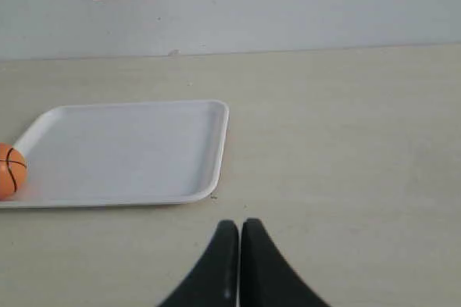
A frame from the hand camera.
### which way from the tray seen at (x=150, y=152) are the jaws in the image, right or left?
right

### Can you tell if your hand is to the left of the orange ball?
No

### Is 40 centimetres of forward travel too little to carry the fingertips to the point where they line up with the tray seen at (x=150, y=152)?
No

